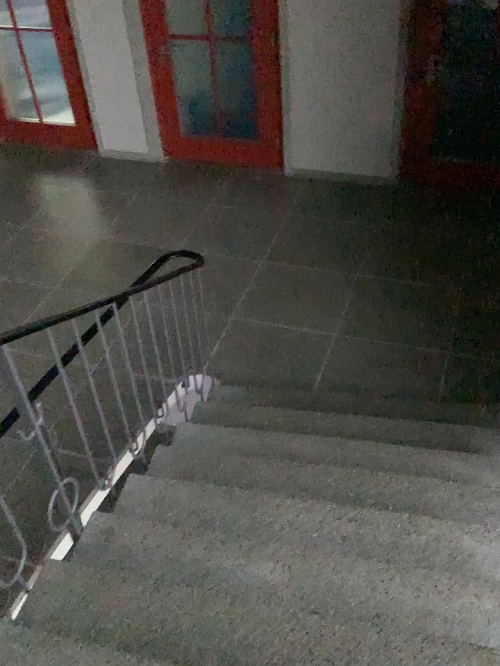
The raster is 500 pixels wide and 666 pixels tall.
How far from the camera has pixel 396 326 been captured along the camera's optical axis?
4.78 metres

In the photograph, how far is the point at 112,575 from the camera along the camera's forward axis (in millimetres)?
2300

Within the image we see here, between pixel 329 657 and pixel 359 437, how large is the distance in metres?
1.65

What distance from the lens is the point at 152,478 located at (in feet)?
9.91

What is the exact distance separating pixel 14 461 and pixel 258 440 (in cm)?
112

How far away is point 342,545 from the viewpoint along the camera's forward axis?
2565 mm

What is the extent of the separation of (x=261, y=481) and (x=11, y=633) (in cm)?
129

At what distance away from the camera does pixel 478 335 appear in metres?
4.63

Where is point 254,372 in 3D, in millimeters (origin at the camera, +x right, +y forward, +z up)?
(29, 4374, -246)

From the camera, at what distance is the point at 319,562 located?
2.45 m

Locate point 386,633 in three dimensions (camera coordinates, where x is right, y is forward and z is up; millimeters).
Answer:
(402, 2108, -884)

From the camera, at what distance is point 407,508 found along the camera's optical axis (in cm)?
285

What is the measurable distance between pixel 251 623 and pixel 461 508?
3.71 ft

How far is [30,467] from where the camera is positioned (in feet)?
9.72

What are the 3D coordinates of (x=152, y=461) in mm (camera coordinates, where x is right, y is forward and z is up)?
(-429, 3194, -569)

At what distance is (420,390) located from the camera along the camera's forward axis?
13.8ft
